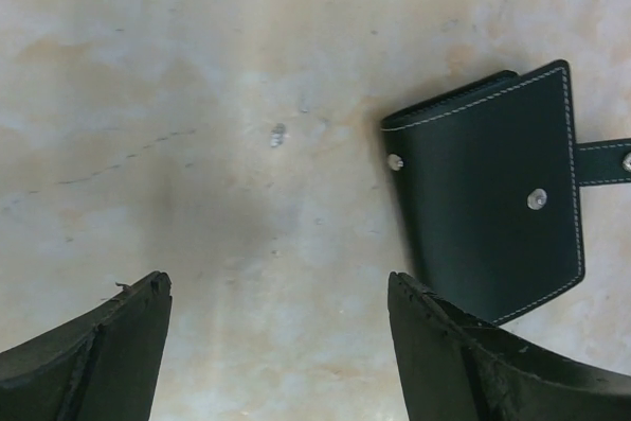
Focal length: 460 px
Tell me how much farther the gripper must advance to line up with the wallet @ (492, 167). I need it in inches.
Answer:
2.1 in
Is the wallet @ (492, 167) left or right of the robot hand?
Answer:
Right
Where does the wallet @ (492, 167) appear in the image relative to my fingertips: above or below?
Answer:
Above
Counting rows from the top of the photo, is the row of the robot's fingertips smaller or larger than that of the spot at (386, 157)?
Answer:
Larger
